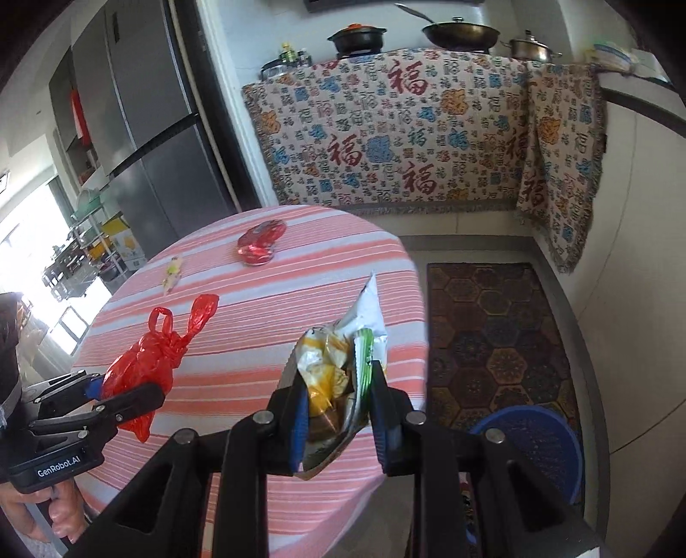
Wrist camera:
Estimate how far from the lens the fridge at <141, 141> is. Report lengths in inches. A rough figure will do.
30 in
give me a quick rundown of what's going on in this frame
Two black grippers are working at a cloth-covered table in a home, one holding an open shiny packet and the other at a red plastic bag. A couple of small wrapped items lie further back on the table. Behind it are tall grey cabinet-like doors, pots and pans on top of a unit draped with a patterned cloth, and a blue plastic basket on the floor to the right.
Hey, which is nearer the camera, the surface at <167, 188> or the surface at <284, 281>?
the surface at <284, 281>
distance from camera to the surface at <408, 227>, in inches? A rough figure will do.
38 in
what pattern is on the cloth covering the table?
The tablecloth has red, pink and white stripes.
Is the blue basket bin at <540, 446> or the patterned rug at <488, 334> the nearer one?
the blue basket bin
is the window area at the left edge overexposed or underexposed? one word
Overexposed
